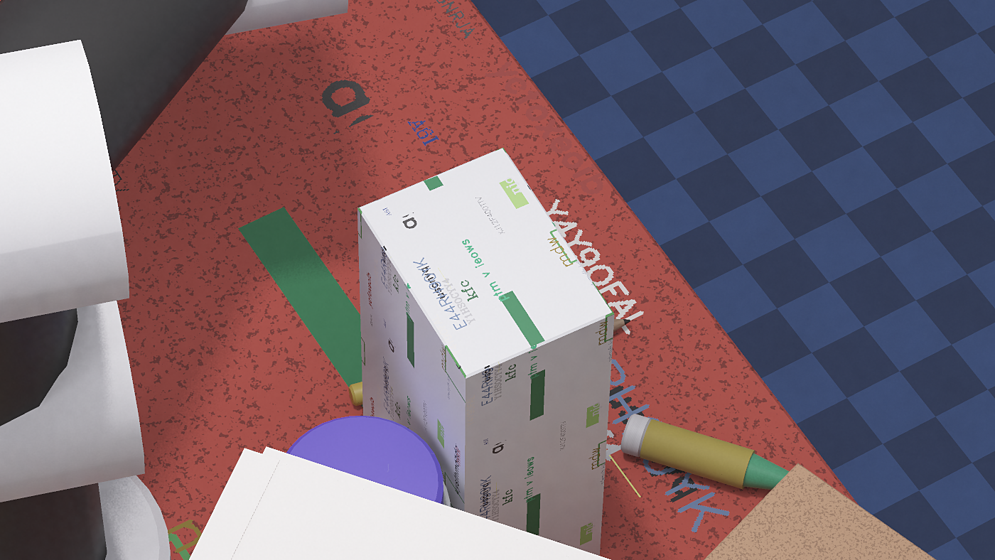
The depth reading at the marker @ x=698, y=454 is 5.4 feet.
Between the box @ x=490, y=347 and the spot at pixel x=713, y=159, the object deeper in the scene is the spot at pixel x=713, y=159.
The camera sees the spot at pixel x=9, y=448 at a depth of 4.7 feet.
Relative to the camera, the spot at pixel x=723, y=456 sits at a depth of 5.4 feet.
